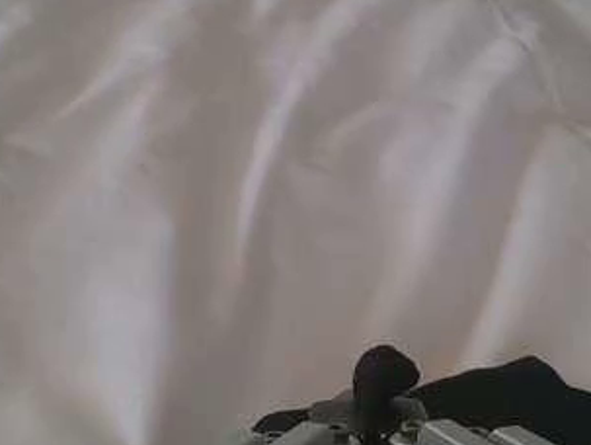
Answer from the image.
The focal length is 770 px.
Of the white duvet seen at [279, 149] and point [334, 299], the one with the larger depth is the white duvet seen at [279, 149].
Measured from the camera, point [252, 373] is 26.5 centimeters away.
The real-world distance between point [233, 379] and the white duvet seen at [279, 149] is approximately 17.1 centimeters.
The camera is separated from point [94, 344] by 26.7 centimeters.
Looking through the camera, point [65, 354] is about 26.0 centimeters away.
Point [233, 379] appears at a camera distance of 26.1 centimeters.
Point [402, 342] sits 28.8 centimeters from the camera.
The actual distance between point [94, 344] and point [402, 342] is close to 11.2 centimeters.
